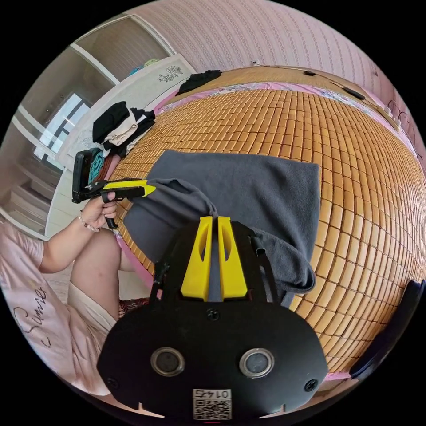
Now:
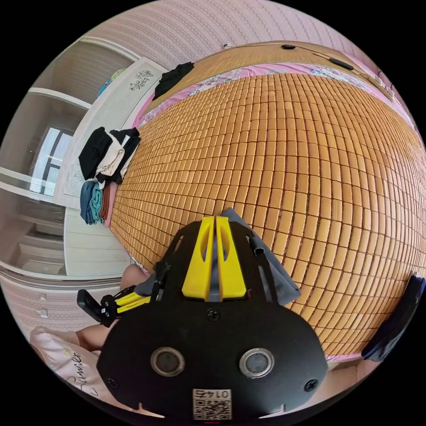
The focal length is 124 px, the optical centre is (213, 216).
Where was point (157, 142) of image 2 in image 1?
[169, 126]
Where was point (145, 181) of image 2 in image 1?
[148, 155]
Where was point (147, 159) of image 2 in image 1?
[155, 138]
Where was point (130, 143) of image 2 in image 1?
[144, 123]
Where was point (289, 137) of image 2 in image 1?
[287, 133]
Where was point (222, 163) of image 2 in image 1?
[222, 146]
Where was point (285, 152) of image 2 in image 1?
[281, 142]
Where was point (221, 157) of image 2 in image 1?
[223, 141]
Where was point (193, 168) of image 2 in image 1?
[195, 147]
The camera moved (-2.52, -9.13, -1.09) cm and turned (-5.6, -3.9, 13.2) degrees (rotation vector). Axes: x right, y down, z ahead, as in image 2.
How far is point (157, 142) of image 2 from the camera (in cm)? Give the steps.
In image 1: (169, 126)
Lens distortion: too large to triangulate
Estimated depth ≈ 49.4 cm
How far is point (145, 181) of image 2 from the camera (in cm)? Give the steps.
In image 1: (148, 155)
Lens distortion: too large to triangulate
Estimated depth ≈ 47.5 cm
